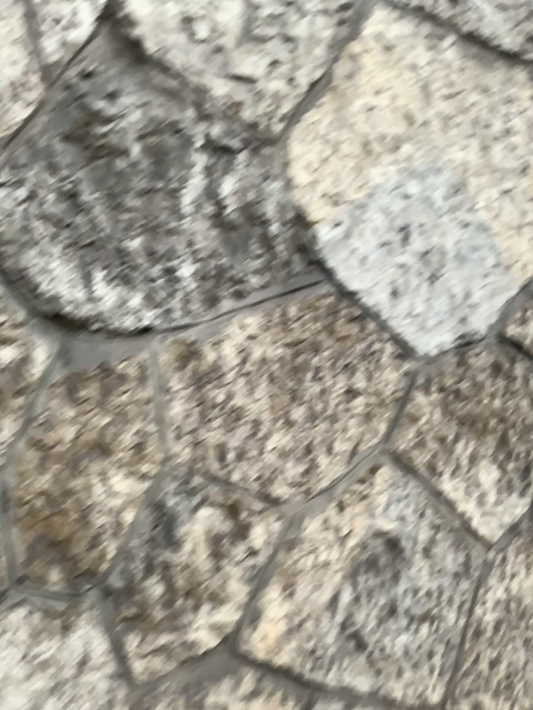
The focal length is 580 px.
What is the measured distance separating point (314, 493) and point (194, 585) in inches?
10.1

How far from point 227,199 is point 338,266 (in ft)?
0.74

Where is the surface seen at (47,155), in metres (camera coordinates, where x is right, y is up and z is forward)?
(-0.33, 0.29, 0.88)

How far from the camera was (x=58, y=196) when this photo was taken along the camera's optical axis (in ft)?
2.94

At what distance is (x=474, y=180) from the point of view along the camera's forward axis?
1.09 meters

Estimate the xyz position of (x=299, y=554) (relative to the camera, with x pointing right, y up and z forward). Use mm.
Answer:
(62, -372, 1047)

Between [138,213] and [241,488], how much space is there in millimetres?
488

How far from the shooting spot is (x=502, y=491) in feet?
3.80

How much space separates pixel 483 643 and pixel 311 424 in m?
0.61

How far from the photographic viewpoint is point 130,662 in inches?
38.5

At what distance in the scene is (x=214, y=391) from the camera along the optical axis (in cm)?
98

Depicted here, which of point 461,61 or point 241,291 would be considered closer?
point 241,291

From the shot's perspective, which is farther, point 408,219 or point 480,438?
point 480,438

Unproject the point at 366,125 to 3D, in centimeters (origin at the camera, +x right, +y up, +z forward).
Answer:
(18, 39, 102)

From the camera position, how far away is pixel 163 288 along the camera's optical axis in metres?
0.95

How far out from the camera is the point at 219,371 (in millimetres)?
985

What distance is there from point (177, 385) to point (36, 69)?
1.73 ft

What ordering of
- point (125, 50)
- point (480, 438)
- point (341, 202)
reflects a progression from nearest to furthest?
point (125, 50), point (341, 202), point (480, 438)

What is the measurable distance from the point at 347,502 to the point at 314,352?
0.28 m

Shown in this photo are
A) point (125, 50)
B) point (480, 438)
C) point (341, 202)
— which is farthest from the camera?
point (480, 438)

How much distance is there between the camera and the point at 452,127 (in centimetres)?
107

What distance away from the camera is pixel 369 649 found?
111cm

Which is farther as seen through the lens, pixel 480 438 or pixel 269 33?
pixel 480 438
